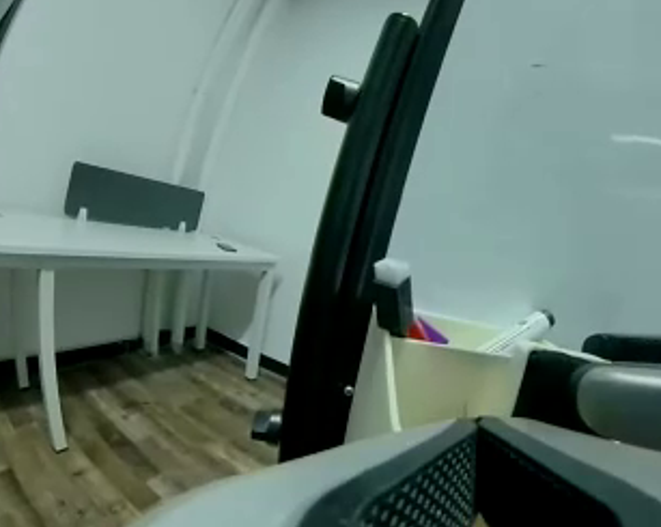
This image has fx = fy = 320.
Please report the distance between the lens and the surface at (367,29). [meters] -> ~1.739 meters
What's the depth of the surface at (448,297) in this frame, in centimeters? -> ~19.1 centimeters
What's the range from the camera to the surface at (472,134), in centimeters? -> ~17.8 centimeters
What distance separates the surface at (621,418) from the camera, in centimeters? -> ~7.7 centimeters
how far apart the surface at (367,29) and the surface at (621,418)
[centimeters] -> ~221.2 centimeters
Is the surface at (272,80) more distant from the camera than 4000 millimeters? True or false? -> false
